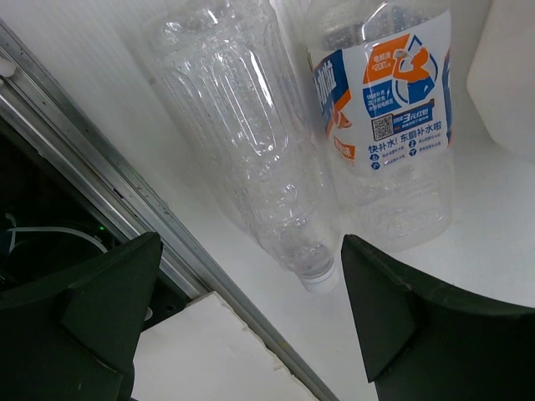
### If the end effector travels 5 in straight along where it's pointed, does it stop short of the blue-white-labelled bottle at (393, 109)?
no

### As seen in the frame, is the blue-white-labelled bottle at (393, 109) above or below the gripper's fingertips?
above

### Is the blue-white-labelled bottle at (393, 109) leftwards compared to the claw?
no

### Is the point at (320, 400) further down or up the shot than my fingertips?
down

